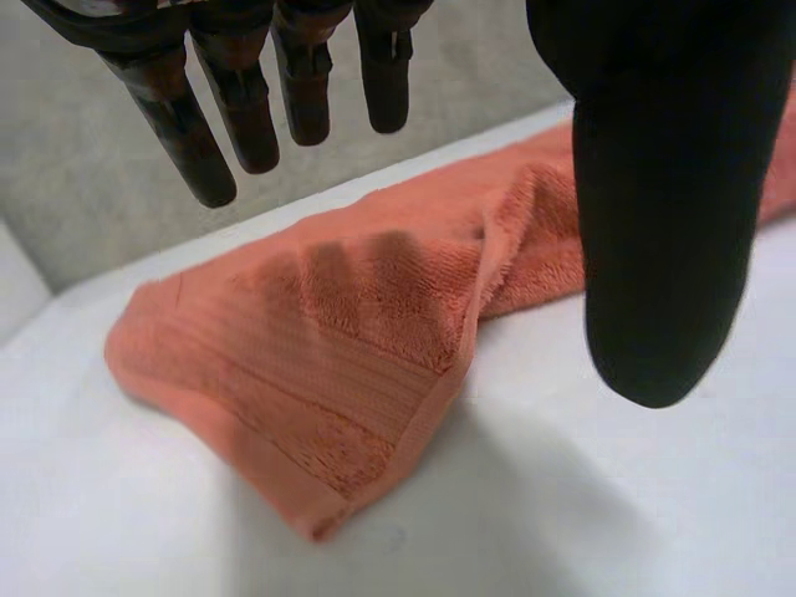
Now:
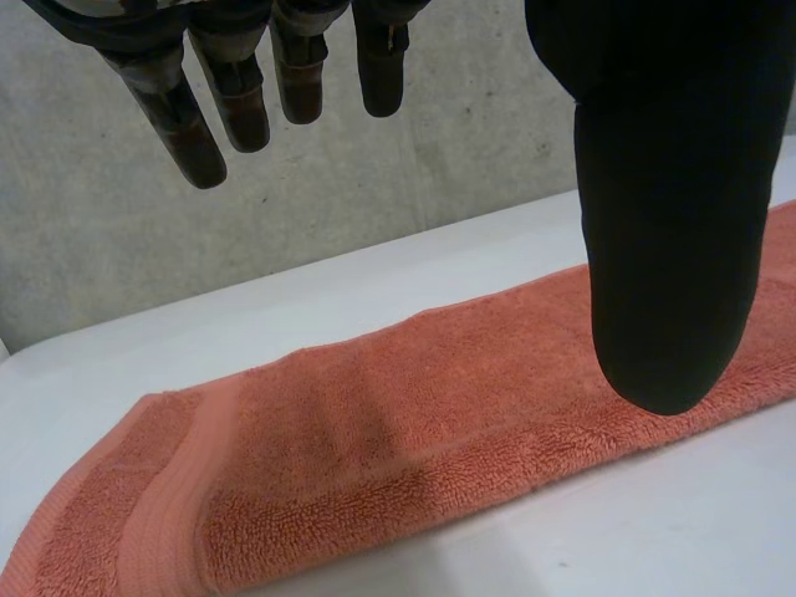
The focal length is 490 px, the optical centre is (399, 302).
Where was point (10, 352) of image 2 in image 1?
[54, 294]
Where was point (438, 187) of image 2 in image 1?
[470, 91]
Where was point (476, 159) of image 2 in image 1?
[510, 56]
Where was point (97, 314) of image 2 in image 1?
[133, 251]
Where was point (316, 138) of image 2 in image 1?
[337, 45]
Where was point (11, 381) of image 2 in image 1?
[60, 317]
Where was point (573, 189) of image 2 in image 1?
hidden
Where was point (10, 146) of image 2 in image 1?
[21, 77]
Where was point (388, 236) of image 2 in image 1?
[420, 149]
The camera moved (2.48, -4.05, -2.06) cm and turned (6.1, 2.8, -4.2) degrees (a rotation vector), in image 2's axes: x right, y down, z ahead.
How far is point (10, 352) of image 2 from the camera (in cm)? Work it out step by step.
In image 1: (54, 294)
Lens distortion: small
Corrected for the turn = (54, 294) rotated by (-6.1, -2.8, 4.2) degrees = (16, 320)
Parallax in y = 320 - 352 = -32 px
Pixels from centre = 320 - 302 = 18 px
Depth = (focal length * move down - pixels from centre * move ahead) / parallax = (490 * (-4.05) - 18 * (-2.06)) / (-32) = (-1984.5 - (-37.08)) / (-32) = -1947.42 / (-32) = 60.9 cm
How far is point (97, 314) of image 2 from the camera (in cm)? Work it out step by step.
In image 1: (133, 251)
Lens distortion: small
Corrected for the turn = (133, 251) rotated by (-6.1, -2.8, 4.2) degrees = (106, 282)
Parallax in y = 282 - 314 = -32 px
Pixels from centre = 282 - 302 = -20 px
Depth = (focal length * move down - pixels from centre * move ahead) / parallax = (490 * (-4.05) - (-20) * (-2.06)) / (-32) = (-1984.5 - 41.2) / (-32) = -2025.7 / (-32) = 63.3 cm
